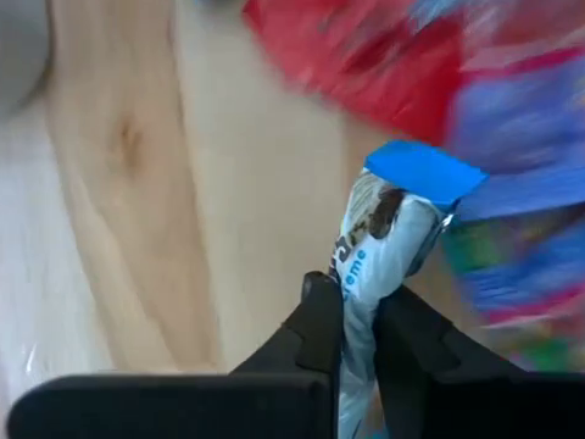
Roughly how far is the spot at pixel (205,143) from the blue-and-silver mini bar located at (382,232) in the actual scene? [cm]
The distance is about 6.1 centimeters.
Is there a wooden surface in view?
Yes, there is.
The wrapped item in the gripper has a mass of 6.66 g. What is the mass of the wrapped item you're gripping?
6.66 g
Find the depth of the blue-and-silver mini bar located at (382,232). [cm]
8.5 centimeters or so.
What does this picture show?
A black gripper holds a small light-blue and white wrapped item with a bright blue end above a pale wooden surface, with blurry red, blue and multicoloured packets to the right.
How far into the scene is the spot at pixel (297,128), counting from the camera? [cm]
Looks like 11.6 centimeters.
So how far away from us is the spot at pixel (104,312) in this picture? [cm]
12.8 centimeters or so.
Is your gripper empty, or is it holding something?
It is holding something between its jaws.
